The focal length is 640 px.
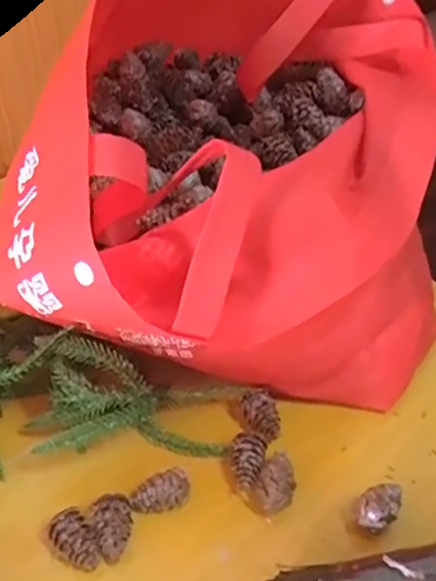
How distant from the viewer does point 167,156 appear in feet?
1.549

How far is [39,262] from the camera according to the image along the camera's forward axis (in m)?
0.328

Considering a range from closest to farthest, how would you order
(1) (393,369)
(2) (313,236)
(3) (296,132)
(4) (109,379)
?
(2) (313,236) → (4) (109,379) → (1) (393,369) → (3) (296,132)

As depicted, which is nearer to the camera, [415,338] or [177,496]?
[177,496]

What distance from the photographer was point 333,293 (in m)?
0.364

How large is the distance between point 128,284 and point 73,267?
51 millimetres

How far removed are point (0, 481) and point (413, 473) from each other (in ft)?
0.847

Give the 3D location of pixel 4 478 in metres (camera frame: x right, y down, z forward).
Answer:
(-0.133, 0.117, 0.402)

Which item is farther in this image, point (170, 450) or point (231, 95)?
point (231, 95)

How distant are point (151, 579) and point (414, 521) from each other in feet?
0.507

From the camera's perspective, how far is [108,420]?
39.0 centimetres

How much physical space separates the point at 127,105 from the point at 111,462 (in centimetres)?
26.1

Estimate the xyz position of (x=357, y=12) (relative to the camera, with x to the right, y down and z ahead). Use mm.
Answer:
(120, -238, 537)

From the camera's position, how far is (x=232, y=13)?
20.74 inches

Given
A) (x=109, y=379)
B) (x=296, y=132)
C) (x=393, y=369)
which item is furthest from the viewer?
(x=296, y=132)

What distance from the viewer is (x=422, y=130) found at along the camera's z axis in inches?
16.26

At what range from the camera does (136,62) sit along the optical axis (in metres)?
0.513

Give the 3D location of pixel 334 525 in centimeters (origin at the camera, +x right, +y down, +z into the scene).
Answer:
(6.8, 13.7, 38.2)

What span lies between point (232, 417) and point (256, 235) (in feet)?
0.486

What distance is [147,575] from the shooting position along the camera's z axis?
36.3 cm

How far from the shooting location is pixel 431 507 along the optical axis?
39.0cm

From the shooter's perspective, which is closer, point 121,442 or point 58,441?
point 58,441

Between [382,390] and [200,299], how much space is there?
0.570 feet
